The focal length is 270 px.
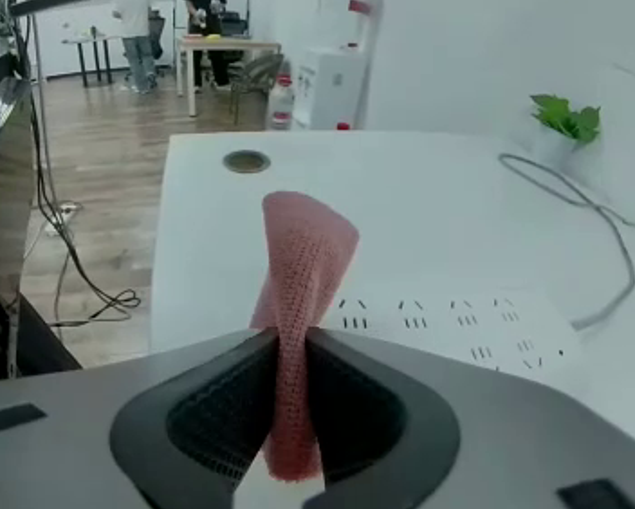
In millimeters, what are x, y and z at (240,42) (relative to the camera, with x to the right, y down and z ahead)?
(-795, -2167, 2220)

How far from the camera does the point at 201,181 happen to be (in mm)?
309

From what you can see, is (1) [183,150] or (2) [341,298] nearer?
(2) [341,298]

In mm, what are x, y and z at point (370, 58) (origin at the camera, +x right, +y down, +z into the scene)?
(298, -1014, 1192)

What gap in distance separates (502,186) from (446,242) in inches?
10.03

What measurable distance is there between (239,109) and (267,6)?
1.469 metres

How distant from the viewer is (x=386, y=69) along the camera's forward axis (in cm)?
111.3

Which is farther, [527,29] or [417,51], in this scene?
[417,51]

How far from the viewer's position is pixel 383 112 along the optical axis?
1.221 meters

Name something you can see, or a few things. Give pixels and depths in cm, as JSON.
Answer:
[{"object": "strip", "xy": [302, 271], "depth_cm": 11.5}]

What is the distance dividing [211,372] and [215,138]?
413 mm

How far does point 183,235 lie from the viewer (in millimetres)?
243

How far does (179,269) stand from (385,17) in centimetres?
146.6

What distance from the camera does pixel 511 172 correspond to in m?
0.497

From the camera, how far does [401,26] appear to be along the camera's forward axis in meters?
0.936

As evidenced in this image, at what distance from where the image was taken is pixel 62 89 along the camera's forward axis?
9.486 feet

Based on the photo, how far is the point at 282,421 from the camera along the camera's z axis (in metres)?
0.100

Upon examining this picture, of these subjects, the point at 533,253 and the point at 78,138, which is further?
the point at 78,138
